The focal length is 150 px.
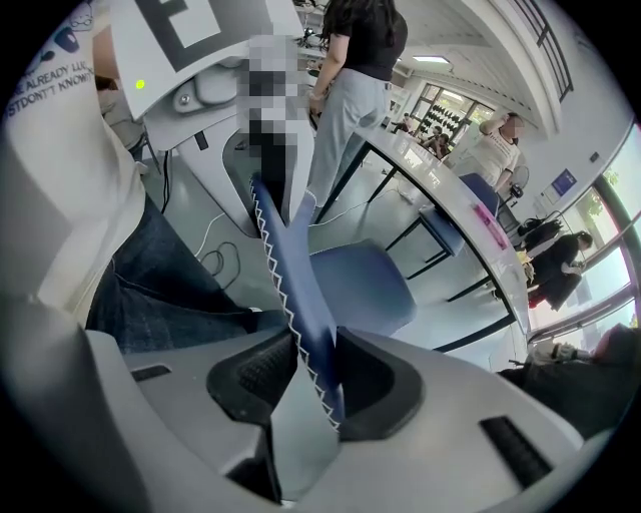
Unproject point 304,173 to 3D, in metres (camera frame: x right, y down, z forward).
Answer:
(-0.014, -0.073, 0.125)

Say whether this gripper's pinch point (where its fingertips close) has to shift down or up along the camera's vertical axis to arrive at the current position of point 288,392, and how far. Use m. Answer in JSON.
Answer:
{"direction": "down", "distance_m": 0.675}

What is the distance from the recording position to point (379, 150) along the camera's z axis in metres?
0.532

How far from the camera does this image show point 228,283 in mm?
863

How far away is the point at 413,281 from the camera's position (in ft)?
3.804

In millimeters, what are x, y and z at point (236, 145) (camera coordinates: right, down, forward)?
(-59, -78, 86)

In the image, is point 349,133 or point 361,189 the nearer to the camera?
point 349,133

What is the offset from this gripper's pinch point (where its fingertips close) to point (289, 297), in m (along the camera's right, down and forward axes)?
(-0.014, -0.023, -0.003)

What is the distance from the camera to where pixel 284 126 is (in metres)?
0.091

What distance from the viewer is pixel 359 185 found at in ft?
5.467

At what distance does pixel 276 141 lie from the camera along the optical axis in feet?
0.329

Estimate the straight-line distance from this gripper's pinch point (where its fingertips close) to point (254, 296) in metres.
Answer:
0.882

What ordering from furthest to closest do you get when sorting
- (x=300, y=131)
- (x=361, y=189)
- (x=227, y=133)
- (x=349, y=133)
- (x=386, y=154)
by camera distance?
1. (x=361, y=189)
2. (x=349, y=133)
3. (x=386, y=154)
4. (x=300, y=131)
5. (x=227, y=133)

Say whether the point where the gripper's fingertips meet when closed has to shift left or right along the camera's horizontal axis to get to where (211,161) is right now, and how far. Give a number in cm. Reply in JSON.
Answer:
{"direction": "left", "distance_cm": 6.7}

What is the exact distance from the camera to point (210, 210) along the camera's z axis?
3.480ft

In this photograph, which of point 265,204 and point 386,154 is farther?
point 386,154

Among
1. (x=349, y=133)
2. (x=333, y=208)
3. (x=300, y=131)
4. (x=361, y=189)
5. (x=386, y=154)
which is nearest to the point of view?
(x=300, y=131)

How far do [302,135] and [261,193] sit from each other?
2.39 inches

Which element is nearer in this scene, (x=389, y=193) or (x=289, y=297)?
(x=289, y=297)

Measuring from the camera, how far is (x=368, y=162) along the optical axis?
6.912ft

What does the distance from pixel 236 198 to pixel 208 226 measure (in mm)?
1200

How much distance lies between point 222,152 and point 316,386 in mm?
172

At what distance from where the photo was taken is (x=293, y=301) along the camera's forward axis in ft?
0.339

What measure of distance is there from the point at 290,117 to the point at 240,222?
0.092m

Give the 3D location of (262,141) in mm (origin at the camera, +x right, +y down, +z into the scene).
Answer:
(-46, -91, 101)

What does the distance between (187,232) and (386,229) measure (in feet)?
5.605
